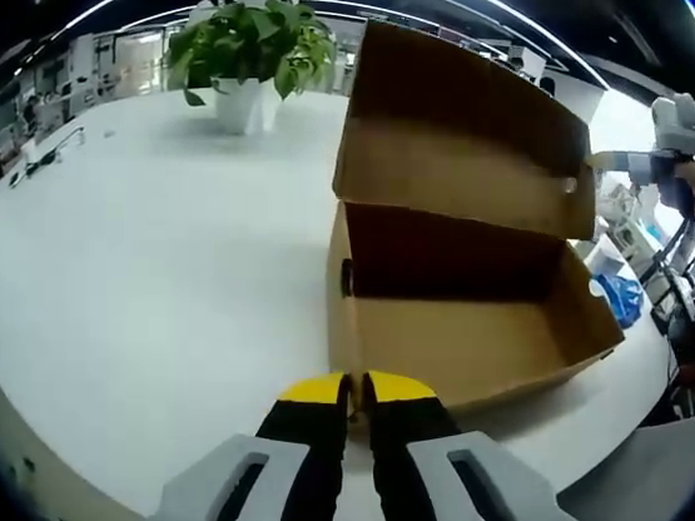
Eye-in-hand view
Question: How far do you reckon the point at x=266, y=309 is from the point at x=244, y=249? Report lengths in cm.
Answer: 7.9 centimetres.

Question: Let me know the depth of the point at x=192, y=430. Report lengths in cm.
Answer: 13.8 centimetres.

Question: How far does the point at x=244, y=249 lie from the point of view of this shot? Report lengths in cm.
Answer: 26.8 centimetres.

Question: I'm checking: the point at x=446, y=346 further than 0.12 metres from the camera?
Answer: Yes.

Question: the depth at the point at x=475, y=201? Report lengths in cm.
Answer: 23.1 centimetres.

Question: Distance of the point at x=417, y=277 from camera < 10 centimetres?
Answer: No.

